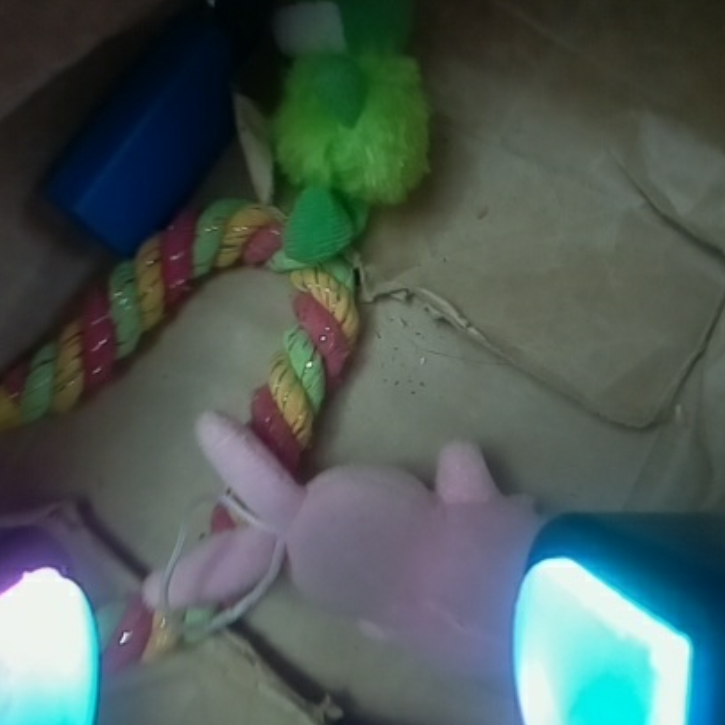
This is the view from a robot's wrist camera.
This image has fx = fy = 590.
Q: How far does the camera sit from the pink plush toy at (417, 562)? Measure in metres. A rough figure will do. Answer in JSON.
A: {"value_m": 0.14}
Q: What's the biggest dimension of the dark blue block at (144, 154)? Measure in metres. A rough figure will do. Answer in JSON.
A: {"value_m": 0.07}
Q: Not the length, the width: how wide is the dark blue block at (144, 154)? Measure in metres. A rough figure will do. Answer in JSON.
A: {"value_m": 0.04}
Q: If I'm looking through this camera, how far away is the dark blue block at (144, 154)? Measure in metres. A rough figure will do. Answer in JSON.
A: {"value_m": 0.18}
